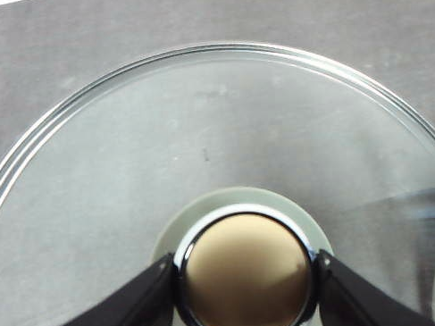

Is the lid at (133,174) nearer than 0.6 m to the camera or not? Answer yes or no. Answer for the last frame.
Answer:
yes
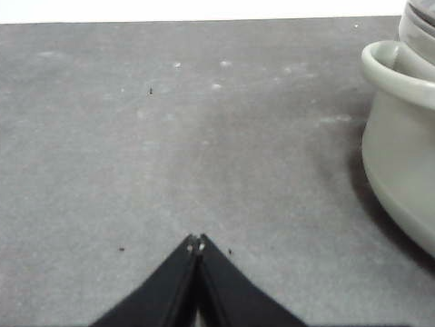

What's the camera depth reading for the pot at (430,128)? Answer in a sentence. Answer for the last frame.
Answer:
The pot at (430,128) sits about 0.227 m away.
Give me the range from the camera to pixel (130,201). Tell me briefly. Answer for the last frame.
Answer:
0.313 m or so.
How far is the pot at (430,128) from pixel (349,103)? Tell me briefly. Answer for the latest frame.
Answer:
approx 0.230 m
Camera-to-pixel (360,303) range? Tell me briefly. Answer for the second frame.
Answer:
Roughly 0.244 m from the viewpoint.
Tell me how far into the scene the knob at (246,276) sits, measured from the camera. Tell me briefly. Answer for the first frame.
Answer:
Close to 0.115 m.
